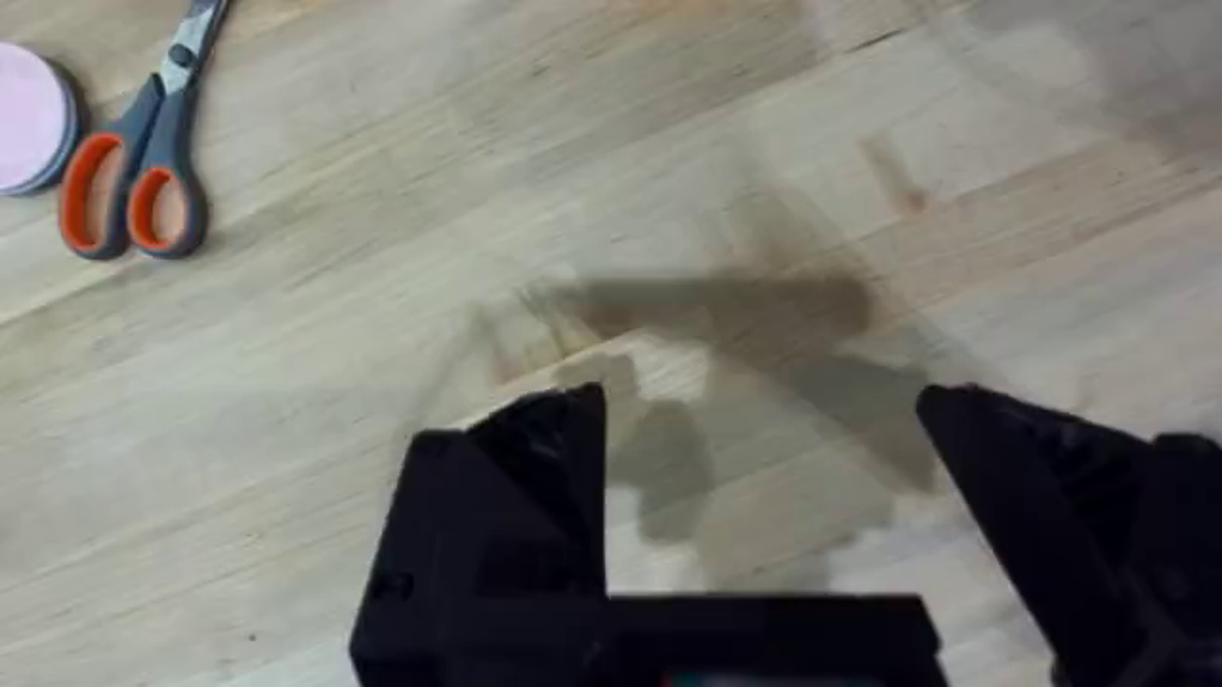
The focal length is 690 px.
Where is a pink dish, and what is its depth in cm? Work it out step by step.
Location: (29, 124)
Edge pixels: (44, 58), (44, 187)
Apparent size = 187 - 58 = 129 px
Actual size: about 6.8 cm
Distance = focal length * actual size / apparent size = 690 * 6.8 / 129 = 36.4 cm
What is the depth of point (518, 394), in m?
0.37
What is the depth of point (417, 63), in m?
0.37
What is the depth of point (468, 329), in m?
0.37
